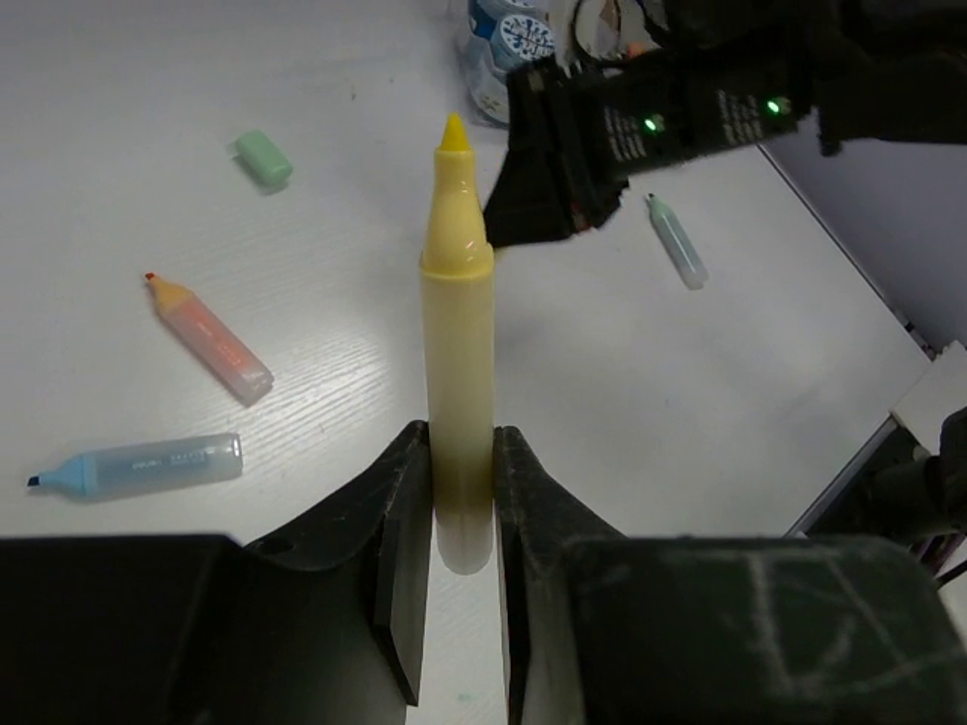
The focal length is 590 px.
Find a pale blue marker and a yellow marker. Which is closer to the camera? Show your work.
Pale blue marker: at (206, 459), depth ≈ 32.9 cm
Yellow marker: at (458, 256), depth ≈ 10.6 cm
Depths: 10.6 < 32.9
Closer: yellow marker
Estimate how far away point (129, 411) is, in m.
0.333
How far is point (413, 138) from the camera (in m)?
0.500
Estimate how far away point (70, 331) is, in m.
0.338
